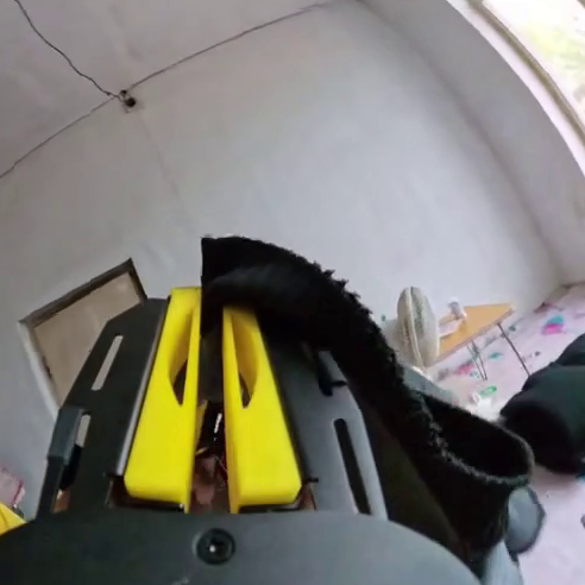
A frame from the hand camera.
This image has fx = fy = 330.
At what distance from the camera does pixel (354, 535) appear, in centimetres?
Approximately 4.9 cm

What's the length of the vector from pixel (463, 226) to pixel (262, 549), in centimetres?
Approximately 240.3 cm

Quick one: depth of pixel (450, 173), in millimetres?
Approximately 2127 mm

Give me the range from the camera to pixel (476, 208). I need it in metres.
Approximately 2.121 m

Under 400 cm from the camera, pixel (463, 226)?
Yep

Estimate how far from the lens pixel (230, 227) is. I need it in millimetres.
Approximately 2007 mm

